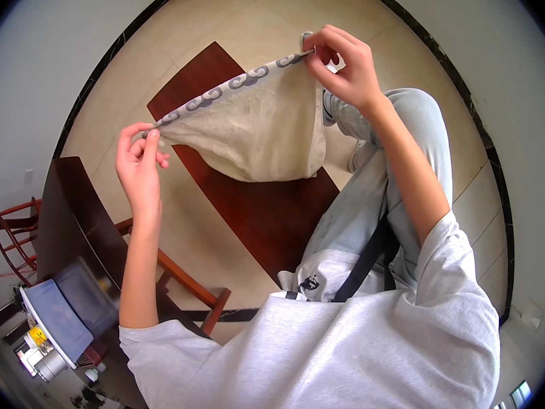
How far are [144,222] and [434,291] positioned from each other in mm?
405

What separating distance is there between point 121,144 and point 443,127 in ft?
1.669

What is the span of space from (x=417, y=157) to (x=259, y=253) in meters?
0.450

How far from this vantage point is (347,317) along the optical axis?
0.249 meters

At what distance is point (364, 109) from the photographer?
0.241m

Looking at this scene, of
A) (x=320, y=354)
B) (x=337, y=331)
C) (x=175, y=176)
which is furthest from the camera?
(x=175, y=176)

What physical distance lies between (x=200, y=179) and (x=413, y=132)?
0.506 metres

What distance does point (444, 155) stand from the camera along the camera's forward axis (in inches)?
10.28

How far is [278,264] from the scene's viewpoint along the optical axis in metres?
0.557

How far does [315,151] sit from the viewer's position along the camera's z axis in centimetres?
44.8

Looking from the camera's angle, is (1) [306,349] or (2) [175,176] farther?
(2) [175,176]

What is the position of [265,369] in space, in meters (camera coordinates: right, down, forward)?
(-0.008, 0.211, 0.208)

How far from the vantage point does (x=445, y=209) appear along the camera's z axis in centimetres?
24.2

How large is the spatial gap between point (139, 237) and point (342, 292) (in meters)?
0.350

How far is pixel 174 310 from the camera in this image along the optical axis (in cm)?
38.5

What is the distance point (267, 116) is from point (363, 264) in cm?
30.3

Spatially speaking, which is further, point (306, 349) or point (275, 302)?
point (275, 302)

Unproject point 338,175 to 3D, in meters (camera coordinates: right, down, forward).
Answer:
(0.311, -0.137, 0.947)

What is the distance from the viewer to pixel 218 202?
1.802ft

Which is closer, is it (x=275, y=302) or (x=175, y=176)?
(x=275, y=302)

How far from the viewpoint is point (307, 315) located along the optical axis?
11.69 inches

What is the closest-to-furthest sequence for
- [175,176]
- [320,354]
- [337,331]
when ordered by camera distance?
[320,354] → [337,331] → [175,176]

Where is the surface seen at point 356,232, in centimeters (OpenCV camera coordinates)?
(15.8, 5.3, 37.1)
